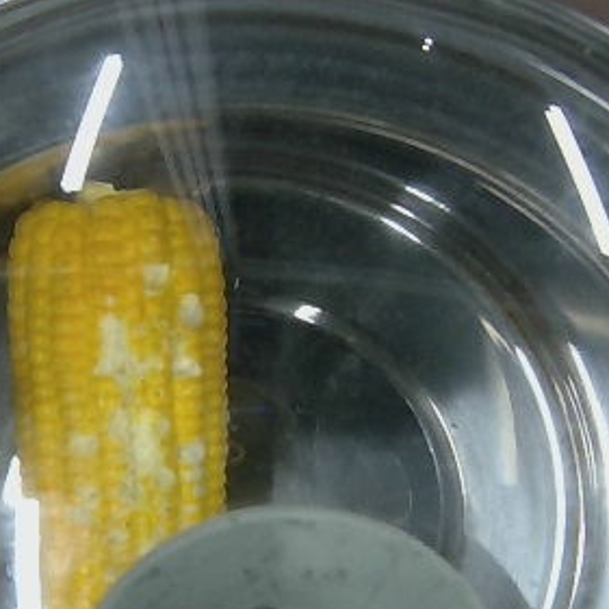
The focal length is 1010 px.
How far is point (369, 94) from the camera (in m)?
0.187
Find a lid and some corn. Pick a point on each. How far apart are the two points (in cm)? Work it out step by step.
Lid: pixel (547, 332), depth: about 22.9 cm
Corn: pixel (118, 300), depth: about 21.8 cm
Difference in the image plane: about 9.7 cm
Depth difference = 22.9 - 21.8 = 1.1 cm
Distance = sqrt(difference in the image plane^2 + depth difference^2) = sqrt(9.7^2 + 1.1^2) = 9.8 cm
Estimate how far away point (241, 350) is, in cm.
27.1
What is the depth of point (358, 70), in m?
0.183
